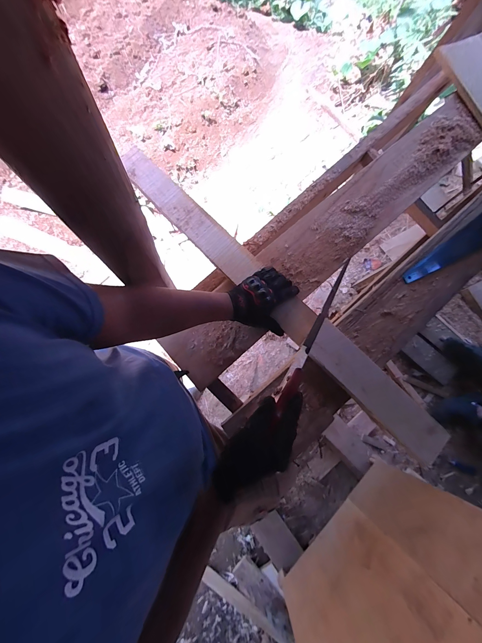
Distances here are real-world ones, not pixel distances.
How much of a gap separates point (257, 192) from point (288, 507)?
2.09m

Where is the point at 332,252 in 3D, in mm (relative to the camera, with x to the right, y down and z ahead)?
(244, -183, 704)

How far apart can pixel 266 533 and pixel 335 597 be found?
1.318 feet

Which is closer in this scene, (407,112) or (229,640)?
(407,112)

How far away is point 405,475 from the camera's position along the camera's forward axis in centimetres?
91.3

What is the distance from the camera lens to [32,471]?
18.2 cm

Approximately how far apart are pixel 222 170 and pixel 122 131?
841 millimetres

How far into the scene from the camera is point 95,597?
0.19 meters

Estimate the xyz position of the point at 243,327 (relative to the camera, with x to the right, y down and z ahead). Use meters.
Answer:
(0.007, 0.014, 0.647)

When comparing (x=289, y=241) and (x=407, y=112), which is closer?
(x=289, y=241)

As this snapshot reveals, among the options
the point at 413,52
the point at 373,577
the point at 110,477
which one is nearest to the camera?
the point at 110,477

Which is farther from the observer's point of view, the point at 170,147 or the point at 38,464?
the point at 170,147

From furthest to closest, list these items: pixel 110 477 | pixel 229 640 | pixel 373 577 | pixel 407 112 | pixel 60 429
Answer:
pixel 229 640 → pixel 407 112 → pixel 373 577 → pixel 110 477 → pixel 60 429

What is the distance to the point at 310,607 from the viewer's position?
0.82 meters

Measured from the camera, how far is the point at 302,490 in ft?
3.85

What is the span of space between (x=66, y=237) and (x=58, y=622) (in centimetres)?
217.6

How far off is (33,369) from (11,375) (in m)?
0.01

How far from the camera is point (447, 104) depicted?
834mm

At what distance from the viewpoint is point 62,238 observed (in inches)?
73.13

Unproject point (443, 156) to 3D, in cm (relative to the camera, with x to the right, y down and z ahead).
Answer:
(59.7, -48.7, 77.8)

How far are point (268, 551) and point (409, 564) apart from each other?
0.61 metres

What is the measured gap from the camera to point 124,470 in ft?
0.88

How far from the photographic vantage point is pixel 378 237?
1514 millimetres
